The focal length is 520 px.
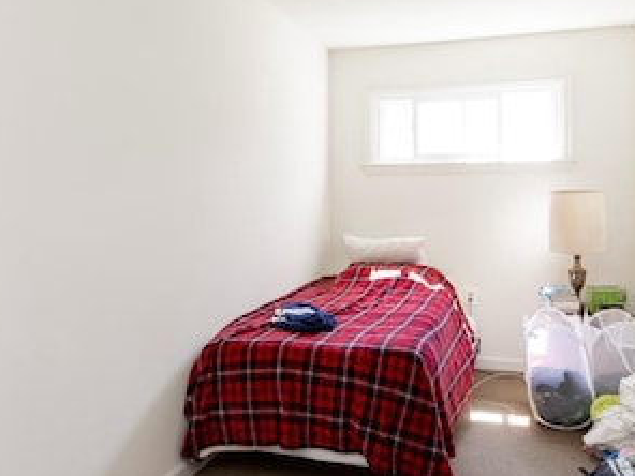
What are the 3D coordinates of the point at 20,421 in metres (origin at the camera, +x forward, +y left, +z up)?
(1.66, 0.89, -0.54)

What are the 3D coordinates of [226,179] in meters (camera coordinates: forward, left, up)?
(2.80, 0.47, 0.33)

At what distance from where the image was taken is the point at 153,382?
224cm

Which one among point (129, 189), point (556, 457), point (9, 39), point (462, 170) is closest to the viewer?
point (9, 39)

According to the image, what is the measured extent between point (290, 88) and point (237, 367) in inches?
79.2

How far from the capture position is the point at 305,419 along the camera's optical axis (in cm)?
226

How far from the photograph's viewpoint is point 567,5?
3.11 m

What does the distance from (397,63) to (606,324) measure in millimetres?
2425

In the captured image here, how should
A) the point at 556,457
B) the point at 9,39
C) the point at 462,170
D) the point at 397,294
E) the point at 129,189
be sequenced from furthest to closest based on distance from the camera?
the point at 462,170, the point at 397,294, the point at 556,457, the point at 129,189, the point at 9,39

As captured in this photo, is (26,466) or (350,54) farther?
(350,54)

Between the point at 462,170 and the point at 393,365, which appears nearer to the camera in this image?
the point at 393,365

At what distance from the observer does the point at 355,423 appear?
2199 mm

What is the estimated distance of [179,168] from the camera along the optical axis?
239cm

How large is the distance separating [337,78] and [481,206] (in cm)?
158

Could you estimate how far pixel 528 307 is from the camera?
3793 mm

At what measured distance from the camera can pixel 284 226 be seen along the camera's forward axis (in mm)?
3539

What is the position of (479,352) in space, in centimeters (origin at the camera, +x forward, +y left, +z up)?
(391, -124, -85)

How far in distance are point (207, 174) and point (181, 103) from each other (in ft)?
1.25

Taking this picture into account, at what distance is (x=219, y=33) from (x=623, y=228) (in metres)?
3.01

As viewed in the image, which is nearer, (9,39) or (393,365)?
(9,39)

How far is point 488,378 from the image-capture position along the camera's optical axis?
12.2ft

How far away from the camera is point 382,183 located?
417cm

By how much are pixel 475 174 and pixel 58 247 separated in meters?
3.00
